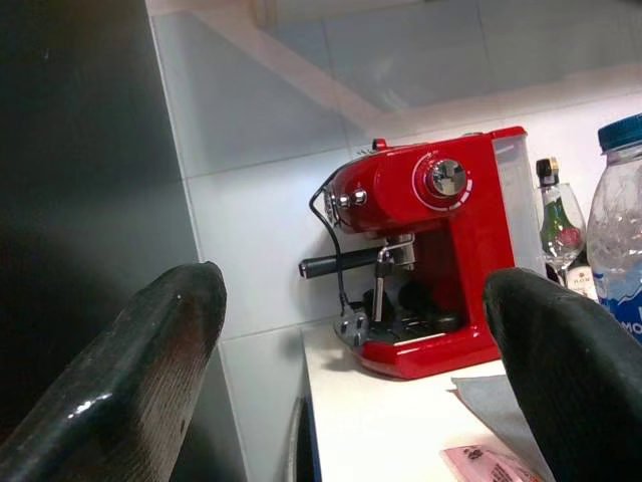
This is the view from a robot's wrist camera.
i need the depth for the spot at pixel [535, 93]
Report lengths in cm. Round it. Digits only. 78
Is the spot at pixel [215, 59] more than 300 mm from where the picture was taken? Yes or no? Yes
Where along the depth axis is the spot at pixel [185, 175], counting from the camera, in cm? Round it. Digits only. 67
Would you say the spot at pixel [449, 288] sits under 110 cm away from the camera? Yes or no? Yes
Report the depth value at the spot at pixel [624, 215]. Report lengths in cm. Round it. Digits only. 17
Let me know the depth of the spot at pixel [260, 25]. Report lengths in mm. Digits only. 677
